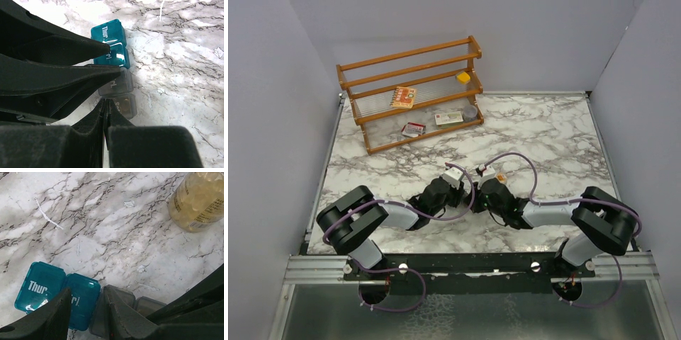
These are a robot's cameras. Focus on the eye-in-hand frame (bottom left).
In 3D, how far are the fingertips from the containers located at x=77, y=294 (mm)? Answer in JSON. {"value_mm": 9}
